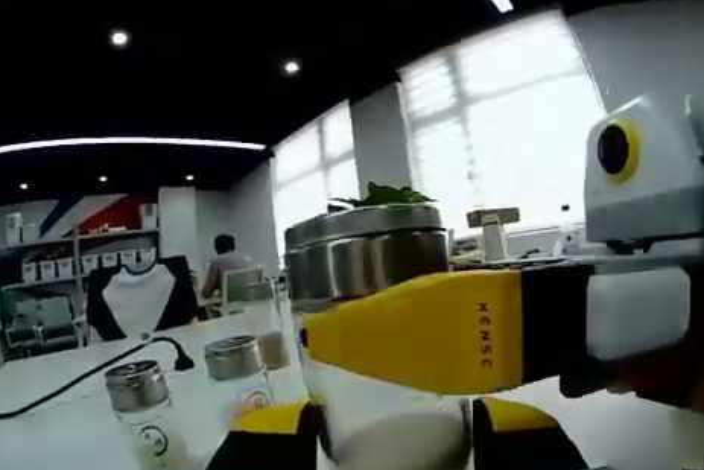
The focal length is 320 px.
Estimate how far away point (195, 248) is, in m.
4.35
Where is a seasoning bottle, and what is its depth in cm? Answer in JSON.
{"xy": [139, 394], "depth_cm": 13.2}
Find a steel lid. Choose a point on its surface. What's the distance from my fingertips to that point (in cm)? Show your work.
Where the fingertips would meet: pixel (391, 385), depth ≈ 12.4 cm
Steel lid: pixel (390, 218), depth ≈ 8.4 cm
Ahead = object depth − fingertip depth = 8.4 − 12.4 = -4.0 cm
Right of the fingertips ≈ 0.1 cm
Down from the fingertips ≈ -6.2 cm
Straight-line distance = √(ahead² + right² + down²) = √((-4.0)² + 0.1² + (-6.2)²) = 7.4 cm
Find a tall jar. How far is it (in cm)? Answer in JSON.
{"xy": [396, 443], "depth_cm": 8.4}
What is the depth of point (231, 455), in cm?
7.0
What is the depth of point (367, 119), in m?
3.03
